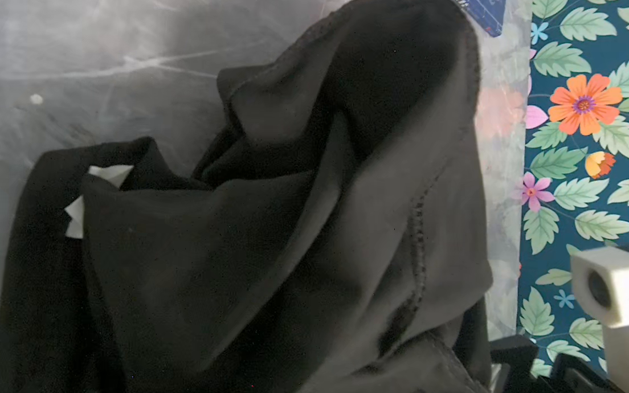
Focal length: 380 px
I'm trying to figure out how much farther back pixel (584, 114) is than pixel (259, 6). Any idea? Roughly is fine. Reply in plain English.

Approximately 19 in.

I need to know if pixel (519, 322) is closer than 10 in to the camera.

No.

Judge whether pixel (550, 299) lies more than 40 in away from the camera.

No.

